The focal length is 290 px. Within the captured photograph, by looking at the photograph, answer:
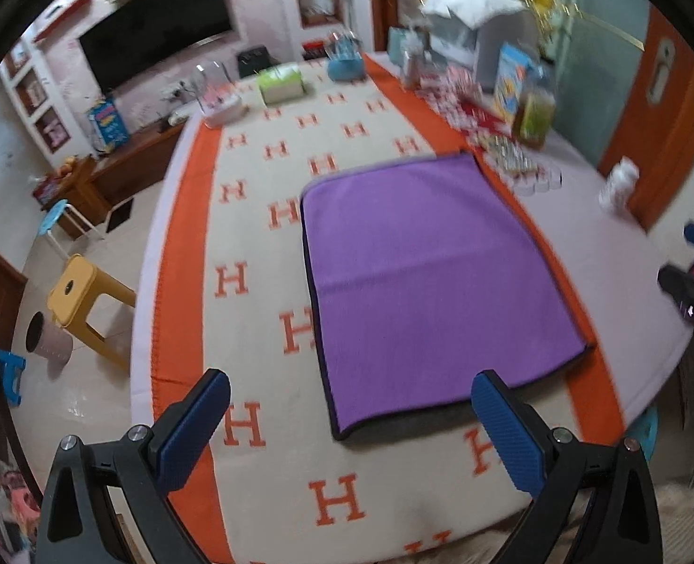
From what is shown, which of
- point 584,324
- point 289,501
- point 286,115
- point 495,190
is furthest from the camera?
point 286,115

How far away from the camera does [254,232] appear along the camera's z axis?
375 millimetres

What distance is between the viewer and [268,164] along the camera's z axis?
45.5cm

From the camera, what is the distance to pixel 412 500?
200 mm

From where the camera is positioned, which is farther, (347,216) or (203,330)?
(347,216)

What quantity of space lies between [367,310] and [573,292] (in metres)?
0.27

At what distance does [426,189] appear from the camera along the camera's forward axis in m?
0.38

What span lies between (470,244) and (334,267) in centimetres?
16.5

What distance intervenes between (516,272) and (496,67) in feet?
1.91

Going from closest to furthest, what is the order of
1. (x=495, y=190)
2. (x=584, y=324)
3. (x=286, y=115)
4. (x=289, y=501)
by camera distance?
(x=289, y=501) → (x=584, y=324) → (x=495, y=190) → (x=286, y=115)

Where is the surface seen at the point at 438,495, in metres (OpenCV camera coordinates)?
(0.082, 0.192, 0.199)

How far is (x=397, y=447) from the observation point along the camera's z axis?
0.751 ft

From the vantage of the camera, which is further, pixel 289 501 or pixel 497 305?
pixel 497 305

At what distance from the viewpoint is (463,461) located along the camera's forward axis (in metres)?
0.21

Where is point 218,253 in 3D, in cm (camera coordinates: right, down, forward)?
(-17.3, -4.0, 36.3)

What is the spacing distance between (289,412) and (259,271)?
0.558ft

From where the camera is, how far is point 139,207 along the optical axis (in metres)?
1.66

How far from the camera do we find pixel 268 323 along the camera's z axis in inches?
11.98

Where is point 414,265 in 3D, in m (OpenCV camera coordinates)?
(0.076, -0.019, 0.319)

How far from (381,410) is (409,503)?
0.10m

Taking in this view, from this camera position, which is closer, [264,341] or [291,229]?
[264,341]

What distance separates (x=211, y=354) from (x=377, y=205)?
10.81 inches

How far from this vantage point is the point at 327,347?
28.1 centimetres
